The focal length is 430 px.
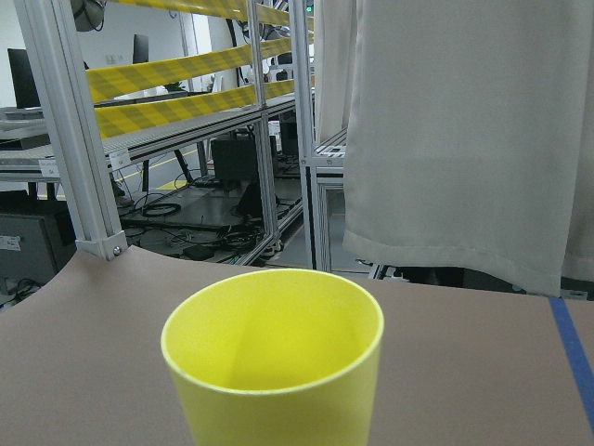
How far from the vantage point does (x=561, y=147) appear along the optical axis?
0.73 metres

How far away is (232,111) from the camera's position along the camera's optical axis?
1901mm

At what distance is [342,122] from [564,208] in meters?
0.61

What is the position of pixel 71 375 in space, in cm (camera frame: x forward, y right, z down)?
(28.8, -15.1, 10.1)

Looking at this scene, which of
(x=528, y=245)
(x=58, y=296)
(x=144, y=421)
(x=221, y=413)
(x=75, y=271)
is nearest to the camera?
(x=221, y=413)

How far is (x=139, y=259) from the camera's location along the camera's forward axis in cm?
44.1

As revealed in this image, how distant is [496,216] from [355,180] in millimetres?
282

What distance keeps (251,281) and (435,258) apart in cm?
81.3

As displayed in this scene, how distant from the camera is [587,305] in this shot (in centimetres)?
30.8

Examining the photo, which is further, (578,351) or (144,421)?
(578,351)

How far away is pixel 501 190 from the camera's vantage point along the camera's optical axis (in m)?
0.82

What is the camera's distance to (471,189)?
84.7cm

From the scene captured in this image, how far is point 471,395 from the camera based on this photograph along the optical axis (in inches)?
9.36

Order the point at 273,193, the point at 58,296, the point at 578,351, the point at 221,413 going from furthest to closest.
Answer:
the point at 273,193 > the point at 58,296 > the point at 578,351 > the point at 221,413

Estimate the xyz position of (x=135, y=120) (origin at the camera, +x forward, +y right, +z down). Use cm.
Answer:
(136.9, -51.5, -33.2)

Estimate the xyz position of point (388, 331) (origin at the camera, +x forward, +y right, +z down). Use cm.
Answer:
(29.9, 6.3, 7.4)

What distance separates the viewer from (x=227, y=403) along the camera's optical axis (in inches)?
5.10

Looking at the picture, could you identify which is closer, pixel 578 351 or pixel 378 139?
pixel 578 351

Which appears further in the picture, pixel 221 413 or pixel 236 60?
pixel 236 60

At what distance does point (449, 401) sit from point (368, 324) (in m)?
0.11

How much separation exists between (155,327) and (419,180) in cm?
66.4

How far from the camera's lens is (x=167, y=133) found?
146.3 centimetres

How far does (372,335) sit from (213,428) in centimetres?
6.2
